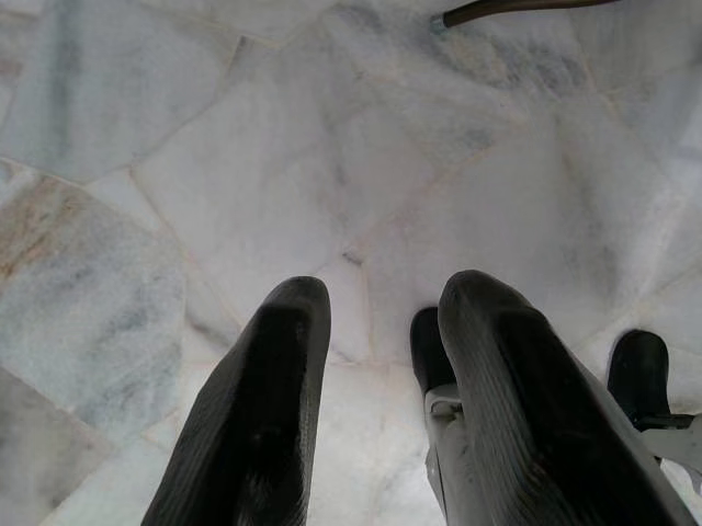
dist the spot at (264, 227) to the spot at (477, 122)?
(A) 21.9 cm
(B) 13.5 cm
(C) 35.6 cm
(D) 8.3 cm
C
Looking at this photo, what's the depth of the spot at (449, 202)?
(A) 17.3 cm
(B) 130.5 cm
(C) 34.0 cm
(D) 66.6 cm
D
Find the distance between the spot at (274, 162) and the camera.
(A) 130.6 cm
(B) 69.1 cm
(C) 246.9 cm
(D) 36.6 cm
B
Quick one: depth of the spot at (181, 336)?
(A) 275.8 cm
(B) 138.6 cm
(C) 549.0 cm
(D) 69.6 cm
D
